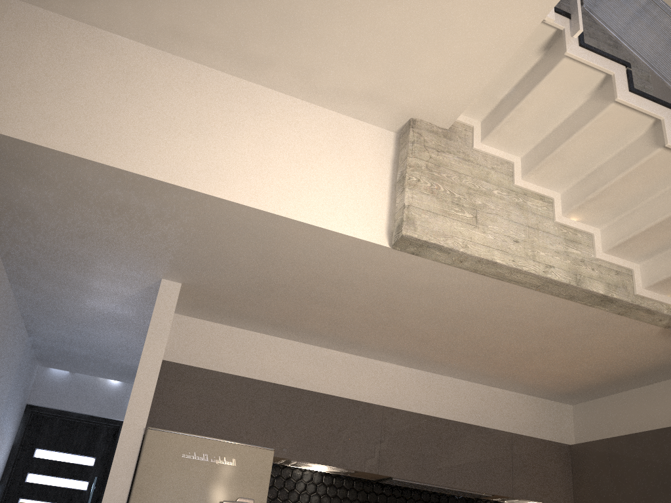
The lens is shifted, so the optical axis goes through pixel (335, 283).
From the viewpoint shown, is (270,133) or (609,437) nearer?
(270,133)

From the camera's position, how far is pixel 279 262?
11.9 ft

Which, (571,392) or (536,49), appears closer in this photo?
(536,49)

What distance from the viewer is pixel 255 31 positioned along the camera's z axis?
306 centimetres

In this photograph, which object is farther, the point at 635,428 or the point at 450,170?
the point at 635,428

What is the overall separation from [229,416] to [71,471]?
11.2ft

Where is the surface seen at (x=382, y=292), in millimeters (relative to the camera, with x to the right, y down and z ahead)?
(311, 60, 3854)

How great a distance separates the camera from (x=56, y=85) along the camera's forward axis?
294 cm

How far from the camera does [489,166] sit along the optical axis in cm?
357

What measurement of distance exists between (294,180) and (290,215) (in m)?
0.23

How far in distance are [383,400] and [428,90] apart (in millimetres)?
2723

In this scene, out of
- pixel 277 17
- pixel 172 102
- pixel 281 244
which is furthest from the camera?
pixel 281 244

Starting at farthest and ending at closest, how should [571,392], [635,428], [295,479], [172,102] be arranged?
[571,392] > [635,428] > [295,479] > [172,102]

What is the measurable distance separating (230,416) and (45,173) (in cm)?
205

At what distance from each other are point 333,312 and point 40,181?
2084mm

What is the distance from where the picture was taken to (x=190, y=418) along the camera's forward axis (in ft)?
13.3

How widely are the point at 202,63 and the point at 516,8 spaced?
1.71 meters

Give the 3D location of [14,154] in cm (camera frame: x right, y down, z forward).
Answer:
(-160, -64, 289)

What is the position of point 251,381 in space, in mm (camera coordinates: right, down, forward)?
(-624, 727, 4297)

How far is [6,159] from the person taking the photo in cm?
293

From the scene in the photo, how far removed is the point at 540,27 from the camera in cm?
300

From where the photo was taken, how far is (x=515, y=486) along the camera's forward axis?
4.76 meters

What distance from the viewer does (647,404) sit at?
488cm
